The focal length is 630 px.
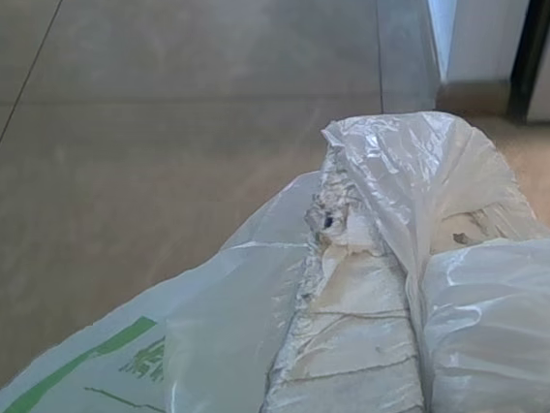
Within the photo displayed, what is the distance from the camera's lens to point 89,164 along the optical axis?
3.215ft

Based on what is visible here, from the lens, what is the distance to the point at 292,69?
1056 millimetres

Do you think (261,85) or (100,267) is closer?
(100,267)

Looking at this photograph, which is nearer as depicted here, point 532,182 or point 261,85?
point 532,182

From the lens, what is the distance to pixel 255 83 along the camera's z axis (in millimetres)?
1046

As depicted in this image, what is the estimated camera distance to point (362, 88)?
101.5 cm

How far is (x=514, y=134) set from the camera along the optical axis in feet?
3.036

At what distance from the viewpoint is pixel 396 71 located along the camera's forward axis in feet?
3.375

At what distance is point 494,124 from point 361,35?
0.297m

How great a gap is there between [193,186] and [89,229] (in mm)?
154

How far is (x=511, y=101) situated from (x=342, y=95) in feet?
0.883

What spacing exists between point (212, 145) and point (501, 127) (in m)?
0.448

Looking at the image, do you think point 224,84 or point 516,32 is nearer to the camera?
point 516,32

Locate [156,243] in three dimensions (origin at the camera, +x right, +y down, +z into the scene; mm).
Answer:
(-161, 50, 884)

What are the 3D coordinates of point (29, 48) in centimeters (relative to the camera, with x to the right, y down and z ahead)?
(-43.6, -28.3, 115.5)

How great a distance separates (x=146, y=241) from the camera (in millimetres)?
888

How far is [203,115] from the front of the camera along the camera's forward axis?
3.333 ft

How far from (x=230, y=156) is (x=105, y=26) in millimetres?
412

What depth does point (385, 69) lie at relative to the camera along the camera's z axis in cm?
103.4

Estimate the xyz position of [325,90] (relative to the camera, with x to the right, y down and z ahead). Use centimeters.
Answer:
(8.5, -19.1, 102.1)

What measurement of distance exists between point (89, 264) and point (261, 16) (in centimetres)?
55.3
